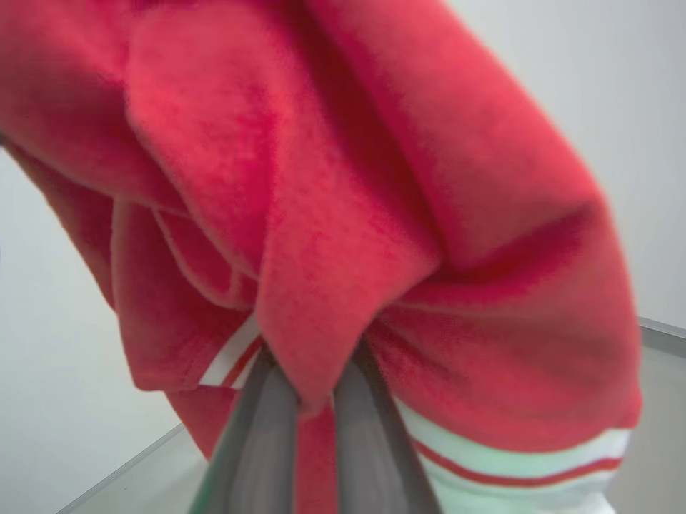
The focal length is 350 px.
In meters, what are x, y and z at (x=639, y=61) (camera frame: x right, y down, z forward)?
(0.431, -0.286, 0.535)

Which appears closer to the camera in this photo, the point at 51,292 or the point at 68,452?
the point at 51,292

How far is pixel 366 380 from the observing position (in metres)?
0.073

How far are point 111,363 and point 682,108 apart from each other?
0.965 meters

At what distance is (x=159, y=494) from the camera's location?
1.962 ft

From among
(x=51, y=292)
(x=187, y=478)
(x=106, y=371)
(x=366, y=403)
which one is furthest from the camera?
(x=187, y=478)

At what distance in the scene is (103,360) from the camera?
1.782ft

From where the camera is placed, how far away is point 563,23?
1.869ft

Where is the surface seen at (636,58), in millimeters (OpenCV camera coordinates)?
(428, -290, 536)

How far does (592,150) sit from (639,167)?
0.073 meters

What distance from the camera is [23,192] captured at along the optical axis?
1.380 feet

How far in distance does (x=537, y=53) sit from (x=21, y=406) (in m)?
1.023

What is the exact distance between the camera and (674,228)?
1.970ft

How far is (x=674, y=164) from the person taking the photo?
0.564 m

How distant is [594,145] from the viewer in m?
0.621

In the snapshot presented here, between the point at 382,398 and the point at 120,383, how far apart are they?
67.6cm

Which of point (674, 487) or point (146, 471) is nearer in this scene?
point (674, 487)

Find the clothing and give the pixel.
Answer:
(345, 178)
